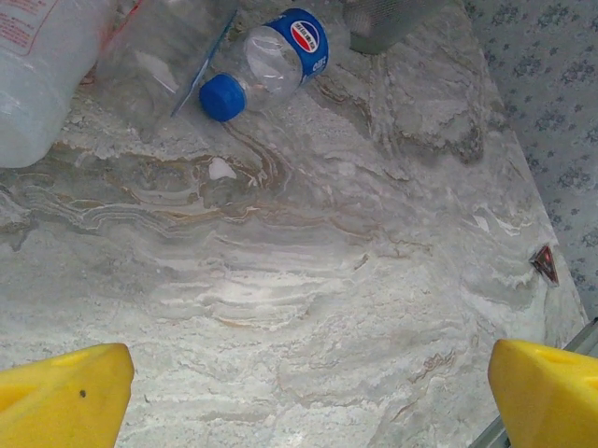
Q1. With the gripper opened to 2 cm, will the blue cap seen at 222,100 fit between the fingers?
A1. no

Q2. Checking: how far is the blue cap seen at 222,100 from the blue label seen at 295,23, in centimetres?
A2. around 9.2 cm

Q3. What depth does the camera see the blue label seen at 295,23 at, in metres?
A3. around 0.286 m

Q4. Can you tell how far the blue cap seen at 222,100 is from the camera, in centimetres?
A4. around 25.8 cm

